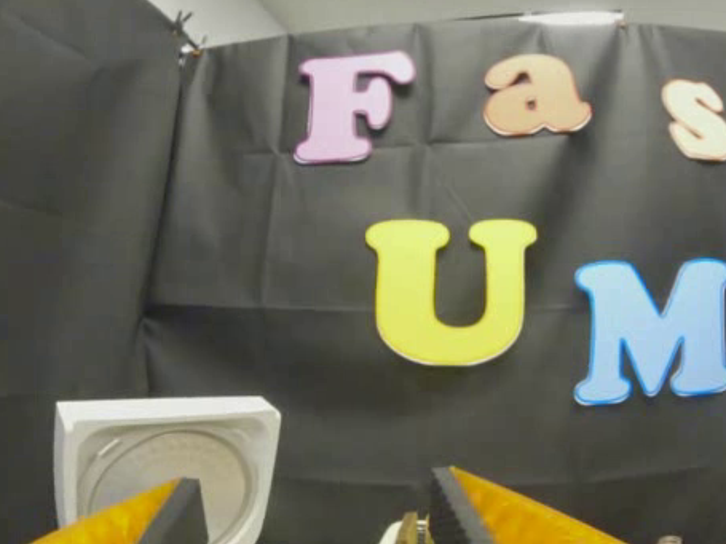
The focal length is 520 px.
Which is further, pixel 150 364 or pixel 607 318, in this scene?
pixel 150 364

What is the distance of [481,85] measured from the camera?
1.144 metres

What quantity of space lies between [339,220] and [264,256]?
19.2 centimetres

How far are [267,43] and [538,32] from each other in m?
0.778

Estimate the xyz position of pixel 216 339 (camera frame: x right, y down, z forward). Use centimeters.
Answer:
(-32.4, 17.1, 108.8)

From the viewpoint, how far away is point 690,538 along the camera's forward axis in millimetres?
731

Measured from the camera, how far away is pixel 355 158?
116.8 cm

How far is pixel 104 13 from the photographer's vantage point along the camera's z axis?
40.32 inches

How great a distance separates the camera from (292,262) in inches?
43.77

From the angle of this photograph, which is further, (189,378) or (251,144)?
(251,144)

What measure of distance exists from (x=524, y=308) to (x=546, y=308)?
0.046m

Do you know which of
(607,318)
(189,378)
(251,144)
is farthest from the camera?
(251,144)

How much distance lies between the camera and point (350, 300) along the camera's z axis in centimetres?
106.1

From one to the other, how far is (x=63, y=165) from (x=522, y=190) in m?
0.985

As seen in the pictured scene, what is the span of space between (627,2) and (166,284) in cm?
292.6

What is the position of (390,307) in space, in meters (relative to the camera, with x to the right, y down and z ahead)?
(0.056, 0.081, 1.032)

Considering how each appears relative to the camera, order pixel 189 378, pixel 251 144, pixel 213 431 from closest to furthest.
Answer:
pixel 213 431, pixel 189 378, pixel 251 144

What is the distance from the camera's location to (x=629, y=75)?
101.4 cm

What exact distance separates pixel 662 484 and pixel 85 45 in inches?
65.77

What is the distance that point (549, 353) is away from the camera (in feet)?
3.096

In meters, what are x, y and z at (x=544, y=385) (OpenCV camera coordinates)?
(0.358, 0.251, 0.931)

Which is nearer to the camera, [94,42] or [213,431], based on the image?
[213,431]

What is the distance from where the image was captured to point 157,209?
1.219 metres
